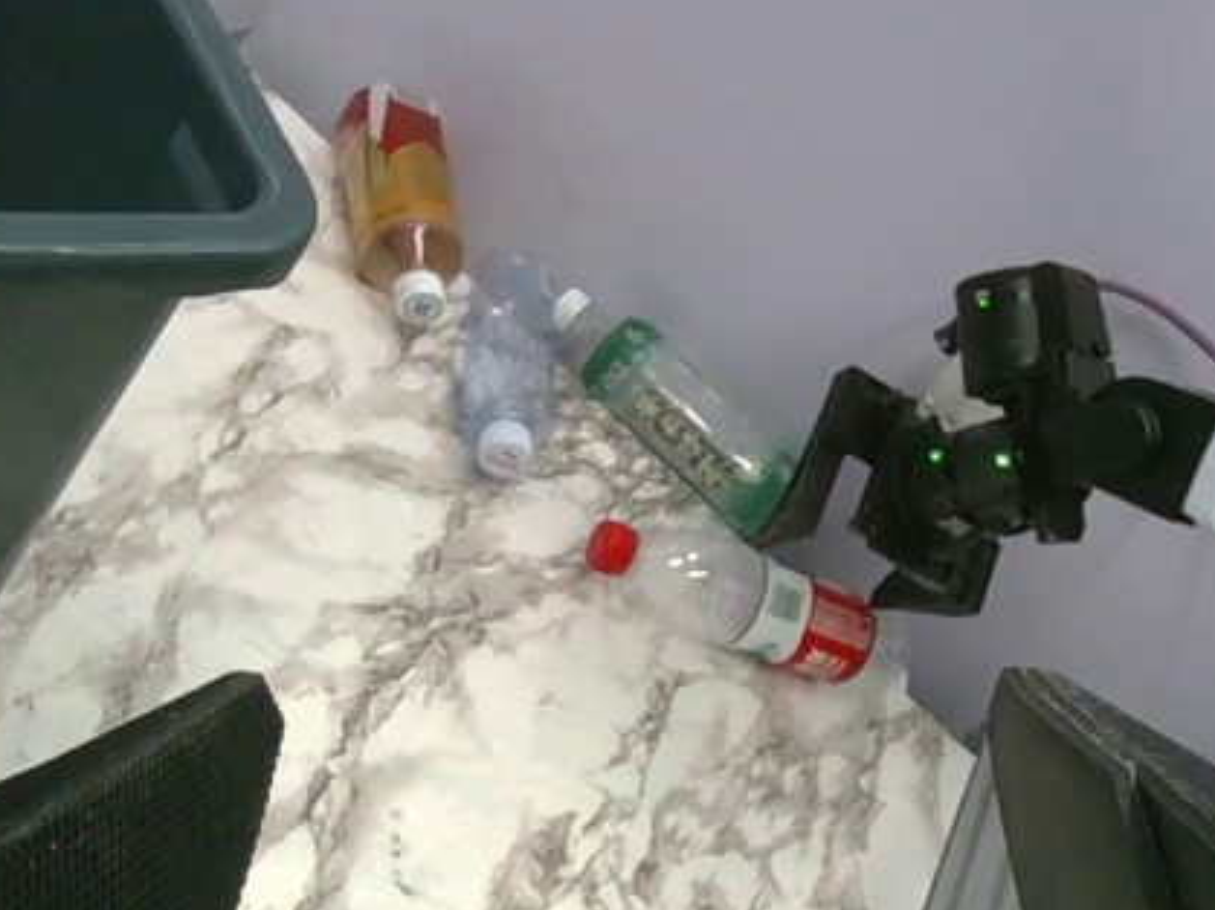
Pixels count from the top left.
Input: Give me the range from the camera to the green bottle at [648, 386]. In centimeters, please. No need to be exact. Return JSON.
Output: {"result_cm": 86}
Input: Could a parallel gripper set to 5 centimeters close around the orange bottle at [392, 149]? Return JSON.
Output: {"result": false}
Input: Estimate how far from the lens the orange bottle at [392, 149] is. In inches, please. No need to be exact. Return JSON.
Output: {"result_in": 32}
